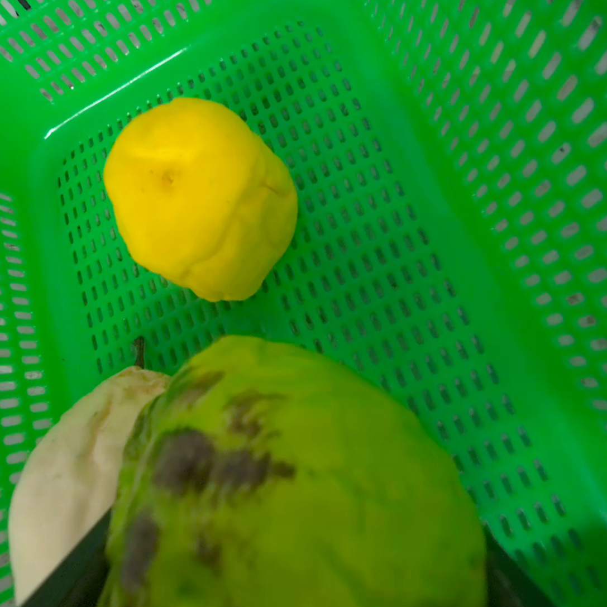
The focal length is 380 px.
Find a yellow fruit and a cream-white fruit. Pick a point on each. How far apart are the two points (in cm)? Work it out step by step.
Yellow fruit: at (200, 200), depth ≈ 12.2 cm
Cream-white fruit: at (66, 472), depth ≈ 11.7 cm
Difference in the image plane ≈ 9.0 cm
Depth difference = 12.2 − 11.7 = 0.5 cm
Total distance = √(difference in the image plane² + depth difference²) = √(9.0² + 0.5²) = 9.0 cm
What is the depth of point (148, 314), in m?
0.185
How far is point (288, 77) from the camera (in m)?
0.190
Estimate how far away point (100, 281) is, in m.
0.194
